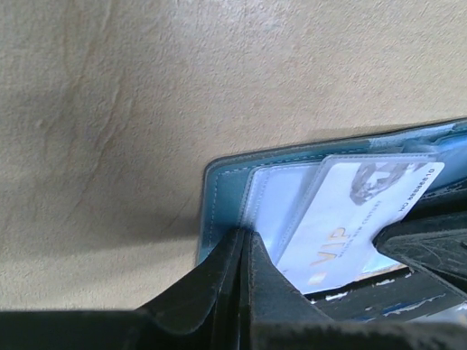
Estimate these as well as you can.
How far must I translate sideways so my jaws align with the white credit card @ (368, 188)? Around 47 millimeters right.
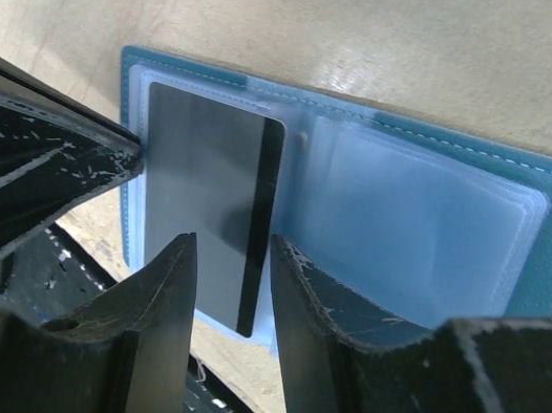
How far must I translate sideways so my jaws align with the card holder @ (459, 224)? Around 58 millimeters right.
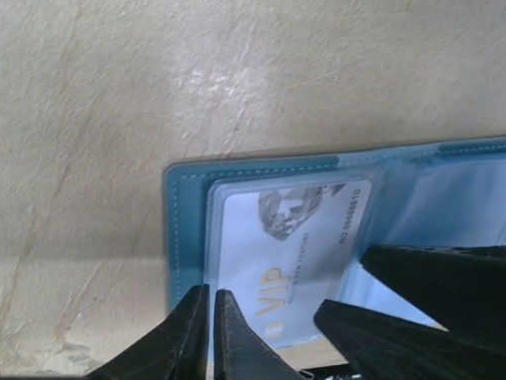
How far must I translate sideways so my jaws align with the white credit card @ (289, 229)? Around 28 millimeters right.
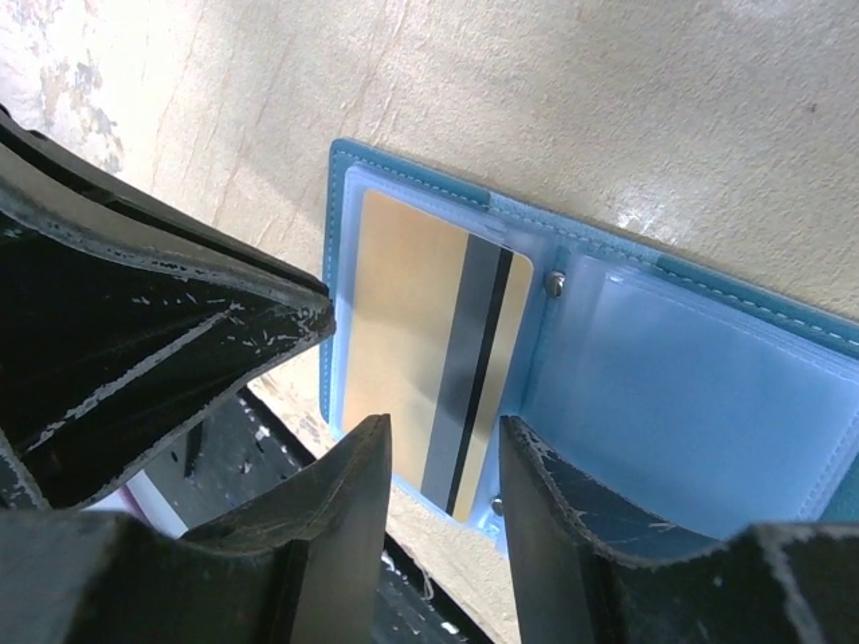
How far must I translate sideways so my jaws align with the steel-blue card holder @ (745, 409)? Around 62 millimeters right.
